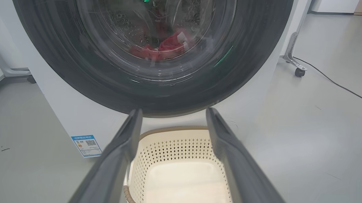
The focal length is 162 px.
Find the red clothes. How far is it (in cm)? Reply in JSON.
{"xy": [164, 47], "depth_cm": 43.9}
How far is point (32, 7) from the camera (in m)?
0.243
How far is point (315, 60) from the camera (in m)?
1.224
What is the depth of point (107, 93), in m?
0.355
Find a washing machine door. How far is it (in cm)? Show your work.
Pixel: (58, 68)
Edges: (32, 42), (277, 42)
Apparent size = 277 - 32 = 245 px
Physical size: about 45.0 cm
Distance = focal length * physical size / apparent size = 162 * 45.0 / 245 = 29.8 cm
